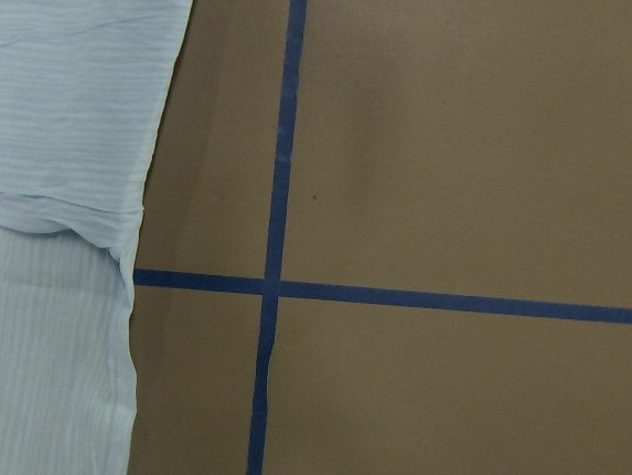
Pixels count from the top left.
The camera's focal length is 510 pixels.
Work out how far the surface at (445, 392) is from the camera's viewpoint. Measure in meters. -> Maybe 0.318 meters.
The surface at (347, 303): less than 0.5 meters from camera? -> Yep.
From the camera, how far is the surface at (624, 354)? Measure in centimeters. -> Roughly 32.5 centimeters from the viewpoint.
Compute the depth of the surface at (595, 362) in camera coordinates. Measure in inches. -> Its depth is about 12.7 inches.
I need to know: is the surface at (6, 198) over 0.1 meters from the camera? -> Yep.
